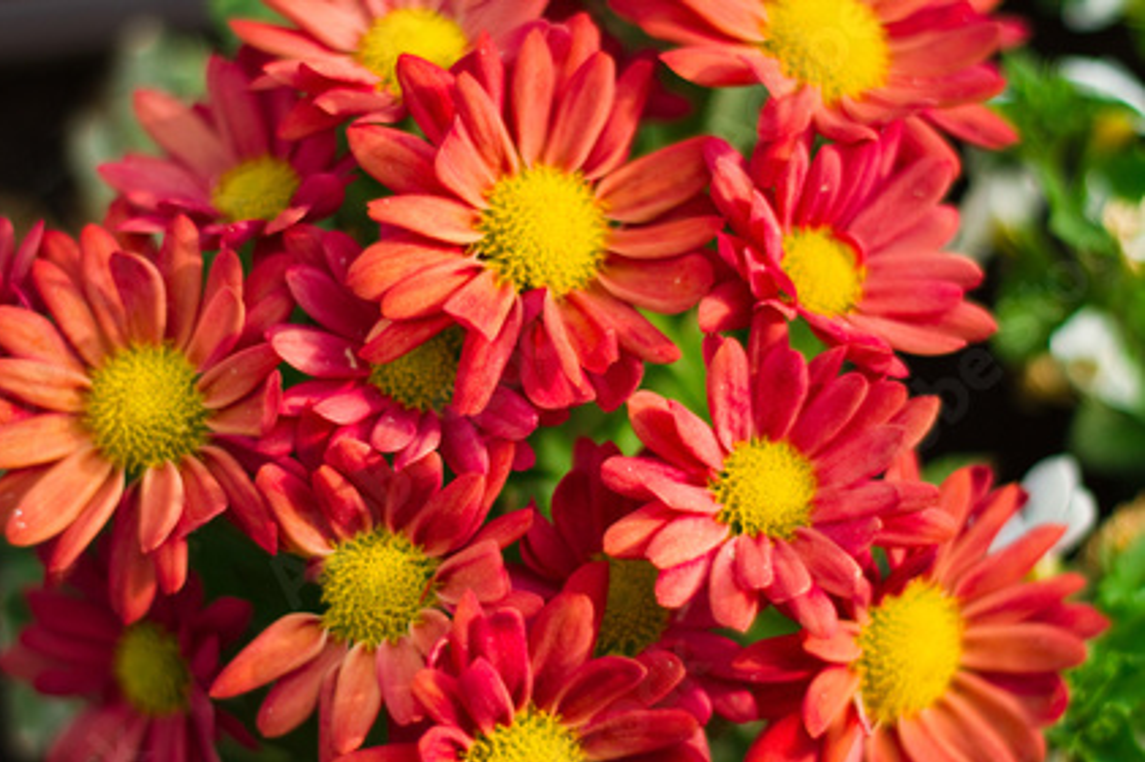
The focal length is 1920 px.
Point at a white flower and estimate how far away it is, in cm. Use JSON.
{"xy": [1053, 504], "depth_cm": 29.1}
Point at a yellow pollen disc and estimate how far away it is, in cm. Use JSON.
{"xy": [909, 651], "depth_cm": 23.6}
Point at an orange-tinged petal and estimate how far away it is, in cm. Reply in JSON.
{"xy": [31, 442], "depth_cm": 23.2}
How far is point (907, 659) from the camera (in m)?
0.236
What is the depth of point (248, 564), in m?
0.251
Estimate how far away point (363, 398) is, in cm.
22.7
